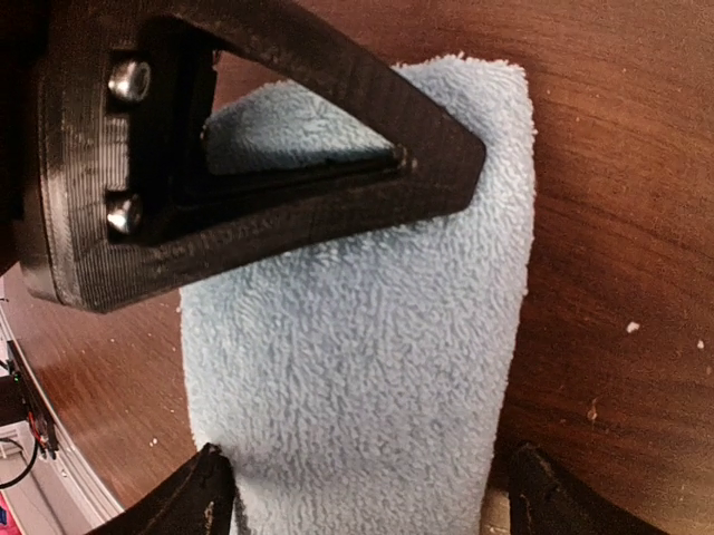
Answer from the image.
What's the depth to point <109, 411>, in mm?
around 210 mm
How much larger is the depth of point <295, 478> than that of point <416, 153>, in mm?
around 22 mm
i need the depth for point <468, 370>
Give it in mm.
around 78 mm
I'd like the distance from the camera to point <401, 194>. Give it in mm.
around 67 mm
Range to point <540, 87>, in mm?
around 85 mm
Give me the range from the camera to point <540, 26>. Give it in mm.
around 83 mm
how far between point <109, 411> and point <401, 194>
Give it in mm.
around 259 mm
